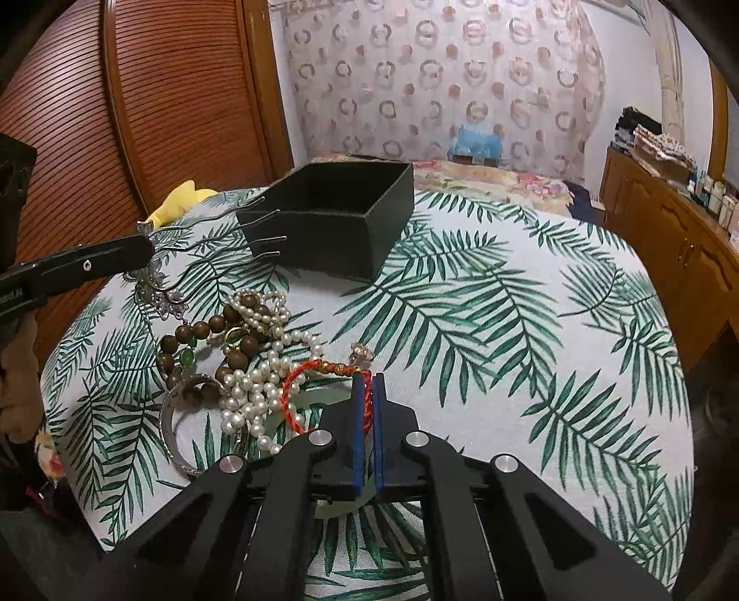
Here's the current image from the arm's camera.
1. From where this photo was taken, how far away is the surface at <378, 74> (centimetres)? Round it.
149 cm
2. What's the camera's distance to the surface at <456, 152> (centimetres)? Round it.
167 cm
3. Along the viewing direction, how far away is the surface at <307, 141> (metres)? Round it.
2.06 m
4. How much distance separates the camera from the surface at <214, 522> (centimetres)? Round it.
4 cm
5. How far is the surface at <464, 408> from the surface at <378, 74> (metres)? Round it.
2.19 m
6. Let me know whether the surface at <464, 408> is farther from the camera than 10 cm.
yes
